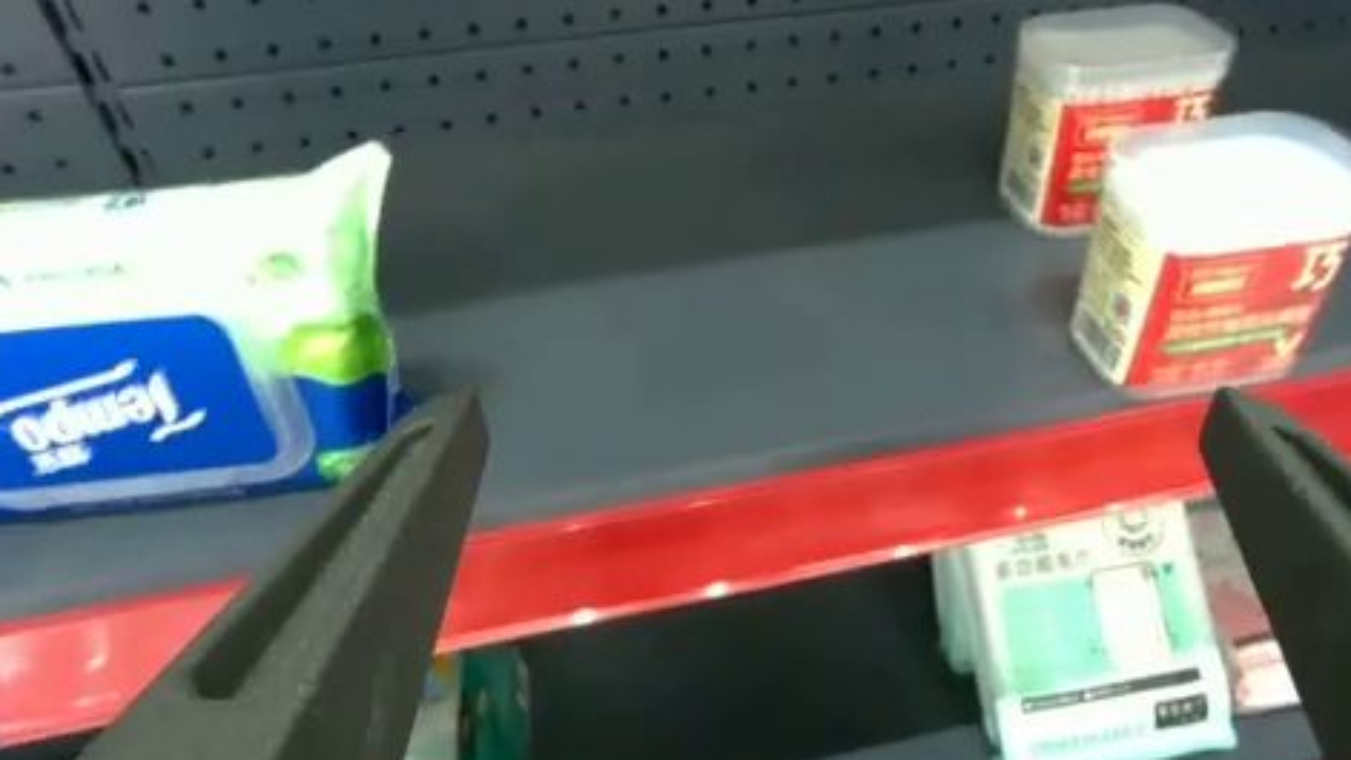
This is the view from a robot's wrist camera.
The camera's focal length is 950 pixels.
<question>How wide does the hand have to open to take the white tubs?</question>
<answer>84 millimeters</answer>
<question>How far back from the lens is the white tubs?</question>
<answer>313 millimeters</answer>
